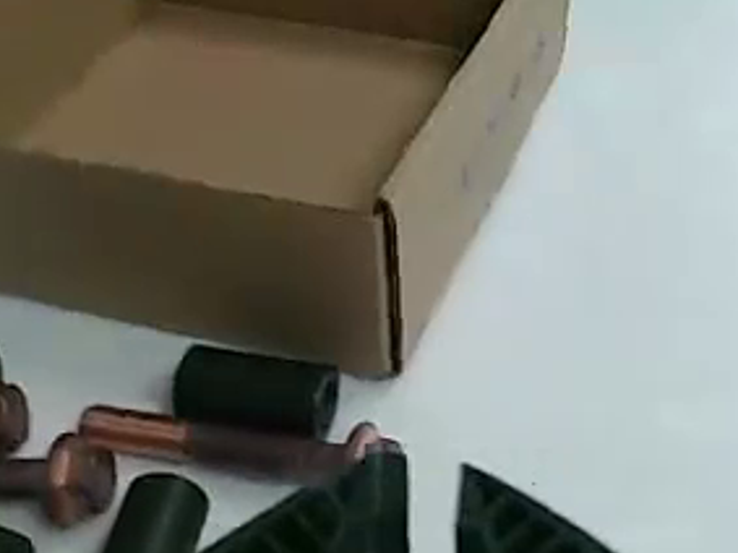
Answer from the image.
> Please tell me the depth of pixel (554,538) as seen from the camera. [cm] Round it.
roughly 12 cm
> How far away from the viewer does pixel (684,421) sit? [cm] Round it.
roughly 26 cm
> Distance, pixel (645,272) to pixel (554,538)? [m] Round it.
roughly 0.19 m
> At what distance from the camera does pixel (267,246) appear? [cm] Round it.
roughly 27 cm
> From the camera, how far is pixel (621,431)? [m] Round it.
roughly 0.26 m
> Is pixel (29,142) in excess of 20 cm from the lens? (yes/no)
yes
